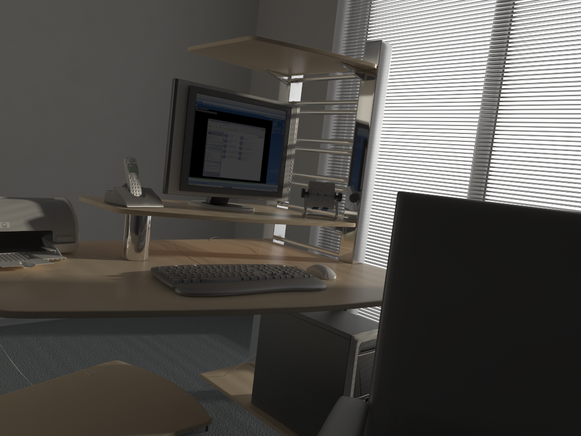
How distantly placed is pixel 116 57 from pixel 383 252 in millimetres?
1991

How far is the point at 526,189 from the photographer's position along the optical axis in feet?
8.09

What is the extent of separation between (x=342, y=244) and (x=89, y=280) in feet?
3.26

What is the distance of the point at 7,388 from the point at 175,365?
75 centimetres

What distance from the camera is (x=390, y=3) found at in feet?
9.69

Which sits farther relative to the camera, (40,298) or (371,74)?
(371,74)

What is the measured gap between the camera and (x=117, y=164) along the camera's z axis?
10.4 feet

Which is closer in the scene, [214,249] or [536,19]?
[214,249]

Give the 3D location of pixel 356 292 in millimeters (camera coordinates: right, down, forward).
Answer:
(190, 215, 1450)

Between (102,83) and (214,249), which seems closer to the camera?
(214,249)

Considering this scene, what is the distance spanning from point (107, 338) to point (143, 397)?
4.38ft

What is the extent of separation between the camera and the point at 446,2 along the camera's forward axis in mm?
2800

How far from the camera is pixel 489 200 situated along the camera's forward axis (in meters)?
2.47

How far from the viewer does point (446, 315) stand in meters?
0.81

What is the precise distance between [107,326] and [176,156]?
176 cm

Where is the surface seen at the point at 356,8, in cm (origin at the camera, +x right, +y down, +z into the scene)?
(42, -134, 321)

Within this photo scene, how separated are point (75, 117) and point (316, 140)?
1635 millimetres

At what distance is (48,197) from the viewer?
292 centimetres

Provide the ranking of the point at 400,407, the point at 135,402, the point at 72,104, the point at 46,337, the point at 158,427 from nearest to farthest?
the point at 400,407 → the point at 158,427 → the point at 135,402 → the point at 46,337 → the point at 72,104

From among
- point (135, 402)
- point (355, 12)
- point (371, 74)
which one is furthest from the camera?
point (355, 12)

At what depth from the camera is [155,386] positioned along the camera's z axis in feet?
5.60

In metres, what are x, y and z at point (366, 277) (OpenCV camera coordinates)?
(0.26, 0.20, 1.69)

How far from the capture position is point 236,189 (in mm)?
1805
